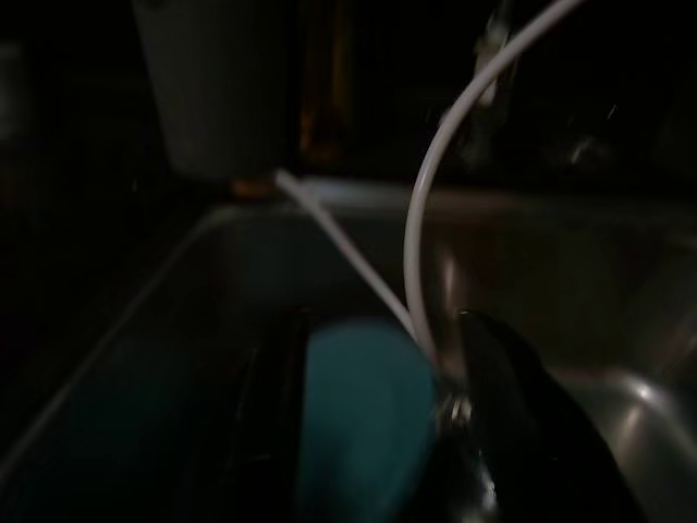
Work out how far pixel (331, 39) is from the camera's viewpoint. (in cm) Tell me briefly. -> Close to 37.5 cm.
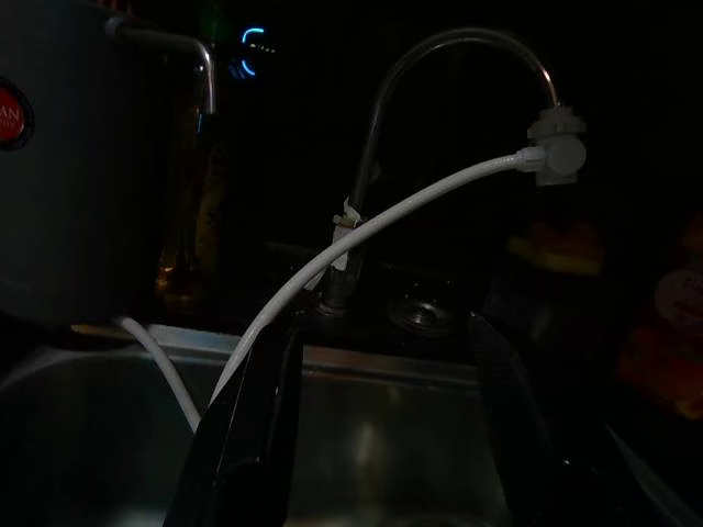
Work out how far pixel (87, 464) is from the camera's viewpoint. (in cm) Tell me briefly. -> Close to 35.9 cm.
